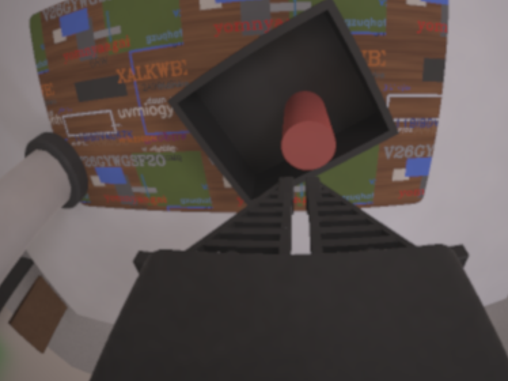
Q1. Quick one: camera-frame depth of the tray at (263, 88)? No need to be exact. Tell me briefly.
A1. That's 21 centimeters.

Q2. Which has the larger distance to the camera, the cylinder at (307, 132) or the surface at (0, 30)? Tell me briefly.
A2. I think the surface at (0, 30).

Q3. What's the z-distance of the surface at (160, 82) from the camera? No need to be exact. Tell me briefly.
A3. Roughly 22 centimeters.

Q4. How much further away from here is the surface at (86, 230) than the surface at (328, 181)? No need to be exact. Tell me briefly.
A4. Looks like 9 centimeters.

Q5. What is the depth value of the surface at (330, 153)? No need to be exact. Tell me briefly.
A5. 16 centimeters, roughly.

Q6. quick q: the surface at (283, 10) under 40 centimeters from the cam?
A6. yes

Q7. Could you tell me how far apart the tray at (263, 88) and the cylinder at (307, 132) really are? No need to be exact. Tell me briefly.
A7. About 7 centimeters, straight-line.

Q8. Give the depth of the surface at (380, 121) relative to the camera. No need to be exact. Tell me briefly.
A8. That's 19 centimeters.

